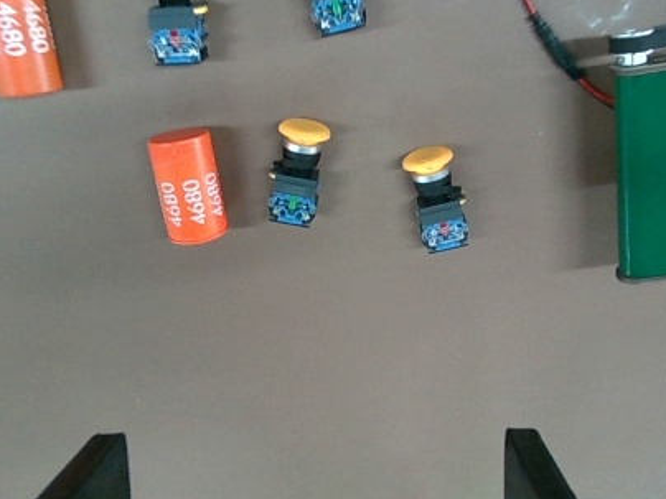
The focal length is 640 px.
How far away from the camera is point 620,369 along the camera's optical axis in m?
0.569

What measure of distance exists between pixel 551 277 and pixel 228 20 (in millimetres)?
334

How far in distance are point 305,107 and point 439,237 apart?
14.4 centimetres

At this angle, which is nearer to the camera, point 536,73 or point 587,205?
point 536,73

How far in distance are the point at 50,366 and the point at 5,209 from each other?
0.494ft

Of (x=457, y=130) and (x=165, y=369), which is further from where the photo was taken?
(x=165, y=369)

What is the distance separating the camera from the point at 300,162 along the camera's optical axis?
47.6 centimetres

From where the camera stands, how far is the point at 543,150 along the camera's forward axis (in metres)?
0.491

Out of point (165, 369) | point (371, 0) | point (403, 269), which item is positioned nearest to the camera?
point (371, 0)

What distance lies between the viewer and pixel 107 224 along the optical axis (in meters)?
0.535

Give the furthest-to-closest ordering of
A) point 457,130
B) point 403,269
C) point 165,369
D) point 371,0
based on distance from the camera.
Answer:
point 165,369, point 403,269, point 457,130, point 371,0

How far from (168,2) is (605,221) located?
37.7cm

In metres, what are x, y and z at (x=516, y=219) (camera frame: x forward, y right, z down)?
(0.516, 0.151, -0.025)

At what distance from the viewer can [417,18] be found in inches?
17.96

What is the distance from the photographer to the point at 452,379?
581mm

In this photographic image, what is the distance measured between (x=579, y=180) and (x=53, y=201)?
0.426 meters

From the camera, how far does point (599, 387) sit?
578 millimetres

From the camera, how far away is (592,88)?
0.466 meters

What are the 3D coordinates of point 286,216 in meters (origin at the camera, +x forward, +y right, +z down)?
(0.495, -0.036, -0.026)

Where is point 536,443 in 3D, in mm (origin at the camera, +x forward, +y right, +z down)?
(141, 45, 43)

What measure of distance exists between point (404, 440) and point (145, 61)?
0.405 m

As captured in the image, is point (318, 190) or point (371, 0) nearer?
point (371, 0)

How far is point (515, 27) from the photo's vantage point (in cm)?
45.4
